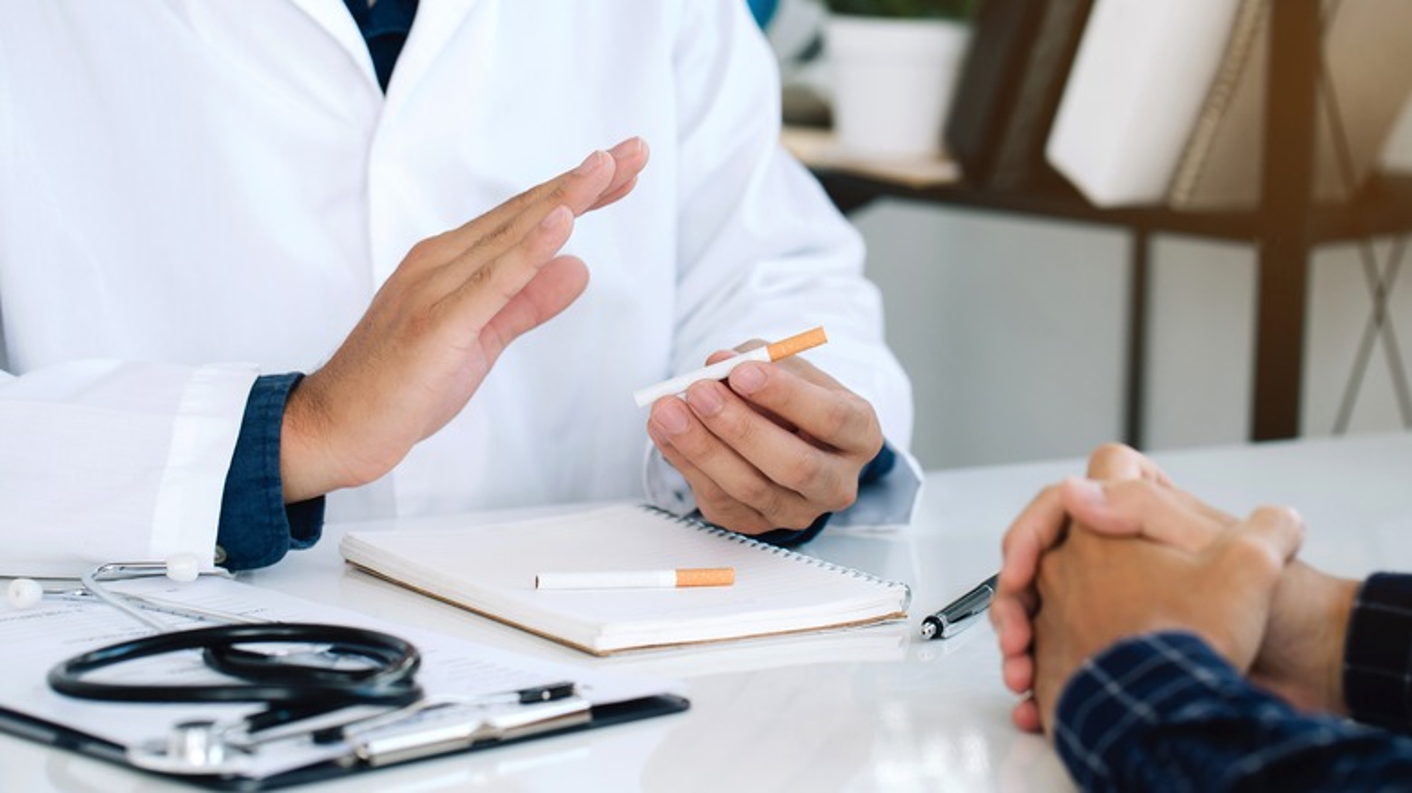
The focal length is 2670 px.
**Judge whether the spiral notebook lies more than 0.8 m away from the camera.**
Yes.

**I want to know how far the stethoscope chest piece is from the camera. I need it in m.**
It's roughly 0.94 m from the lens.

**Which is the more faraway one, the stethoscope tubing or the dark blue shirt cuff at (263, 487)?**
The dark blue shirt cuff lies farther out.

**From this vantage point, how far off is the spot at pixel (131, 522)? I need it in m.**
About 1.25 m from the camera.

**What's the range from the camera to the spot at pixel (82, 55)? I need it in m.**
That's 1.50 m.

